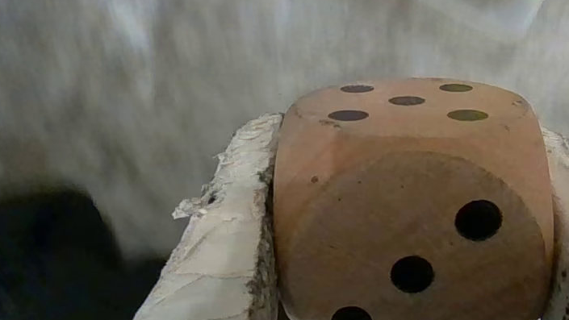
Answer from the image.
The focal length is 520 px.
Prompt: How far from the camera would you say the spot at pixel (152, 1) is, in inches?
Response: 19.1 inches.

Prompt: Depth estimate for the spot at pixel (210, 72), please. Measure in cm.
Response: 50.0 centimeters.

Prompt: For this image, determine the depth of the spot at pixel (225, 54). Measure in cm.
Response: 49.2 centimeters.

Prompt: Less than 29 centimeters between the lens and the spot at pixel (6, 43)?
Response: No.

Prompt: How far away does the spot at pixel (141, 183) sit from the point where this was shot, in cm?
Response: 55.6 centimeters.

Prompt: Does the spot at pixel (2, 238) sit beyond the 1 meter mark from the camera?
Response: No.

